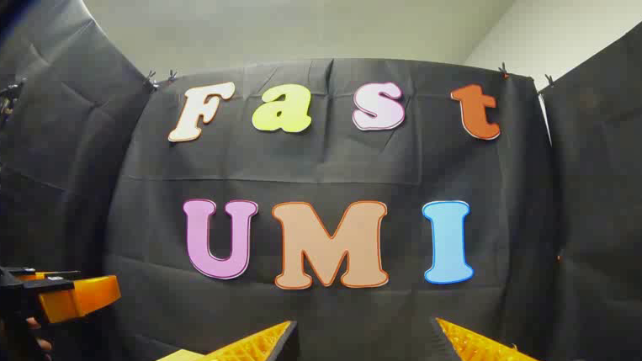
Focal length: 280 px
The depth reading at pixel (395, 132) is ninety-seven centimetres.
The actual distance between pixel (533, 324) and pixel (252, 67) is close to one hundred seventy centimetres.
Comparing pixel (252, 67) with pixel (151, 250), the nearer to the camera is pixel (151, 250).
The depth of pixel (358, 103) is one hundred four centimetres.
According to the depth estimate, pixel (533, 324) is sixty-six centimetres from the camera.
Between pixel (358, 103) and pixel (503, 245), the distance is seventy-nine centimetres.
